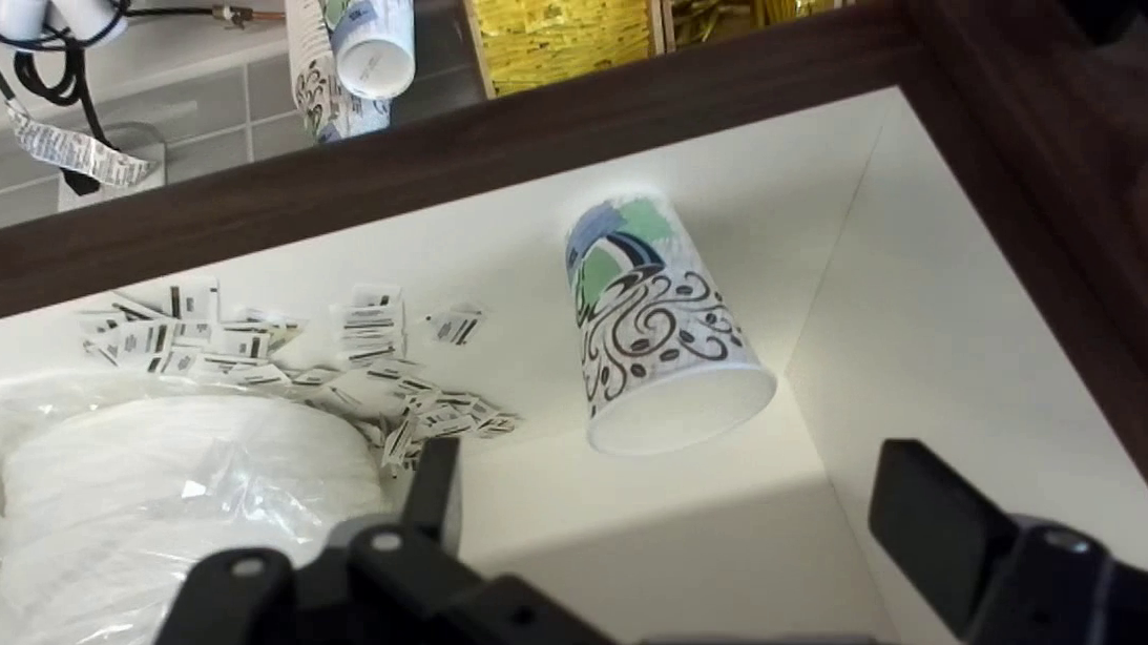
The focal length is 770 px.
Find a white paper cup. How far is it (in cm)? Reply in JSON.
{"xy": [680, 381], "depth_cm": 32.5}
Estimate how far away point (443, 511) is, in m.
0.13
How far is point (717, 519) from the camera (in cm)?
59.8
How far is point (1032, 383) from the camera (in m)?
0.32
